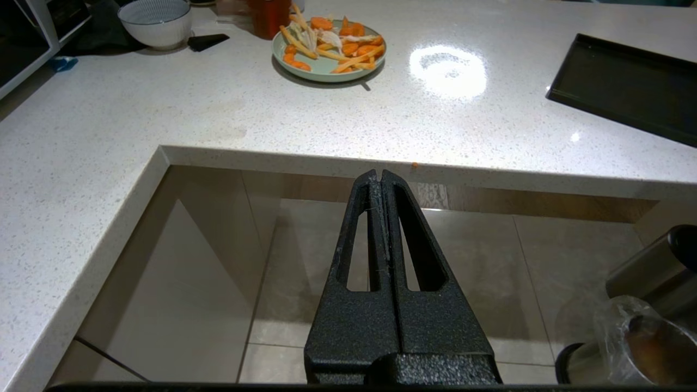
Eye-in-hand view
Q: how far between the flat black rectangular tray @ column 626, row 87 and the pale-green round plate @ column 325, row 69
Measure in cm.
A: Around 51.0 centimeters.
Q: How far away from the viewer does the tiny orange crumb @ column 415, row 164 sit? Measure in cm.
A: Around 46.6 centimeters.
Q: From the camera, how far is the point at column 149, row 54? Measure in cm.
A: Around 61.6 centimeters.
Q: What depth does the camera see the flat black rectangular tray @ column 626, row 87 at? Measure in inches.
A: Around 23.6 inches.
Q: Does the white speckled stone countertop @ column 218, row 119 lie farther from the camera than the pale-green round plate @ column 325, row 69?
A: No.
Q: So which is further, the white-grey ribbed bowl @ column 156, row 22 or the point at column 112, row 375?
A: The white-grey ribbed bowl @ column 156, row 22.
